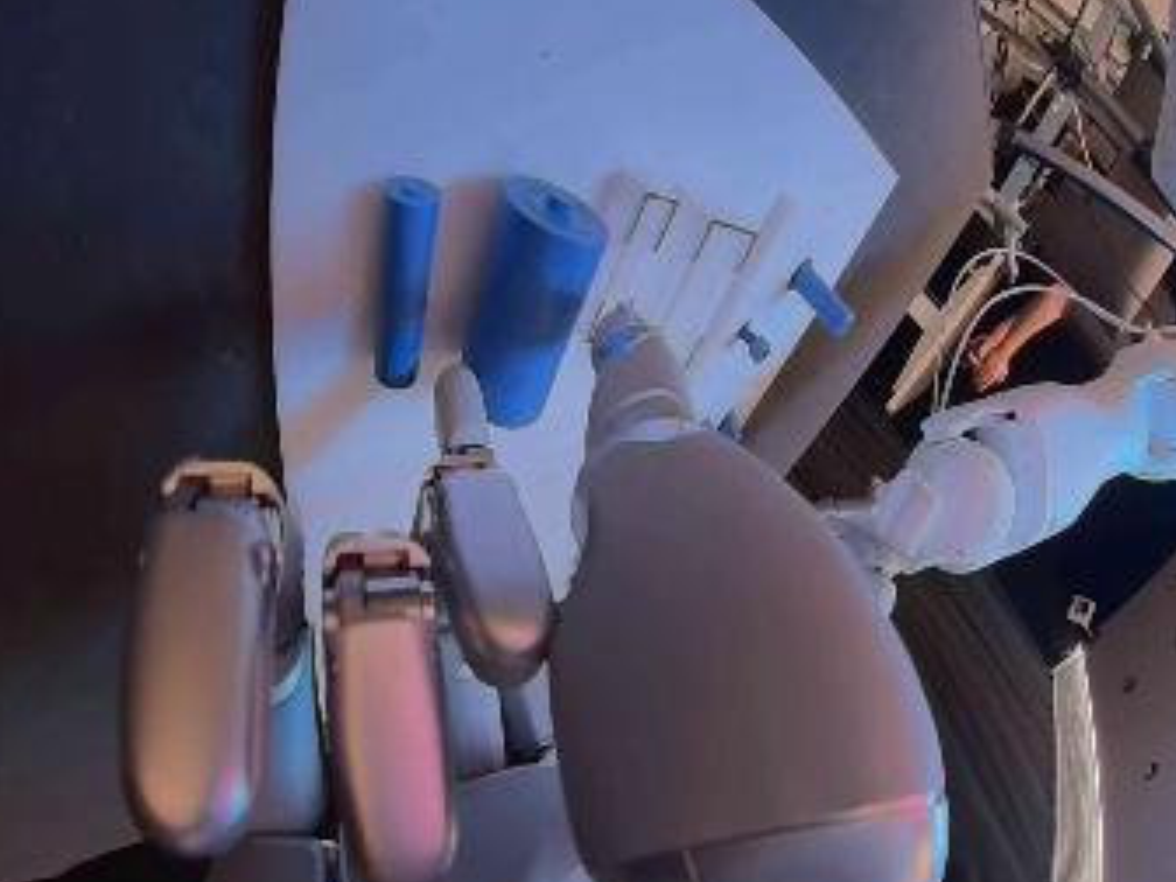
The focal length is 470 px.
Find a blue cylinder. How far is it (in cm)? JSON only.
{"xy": [547, 243], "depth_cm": 11.8}
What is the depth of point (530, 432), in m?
0.22
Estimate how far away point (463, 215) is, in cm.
12.7
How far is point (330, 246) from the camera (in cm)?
10.7
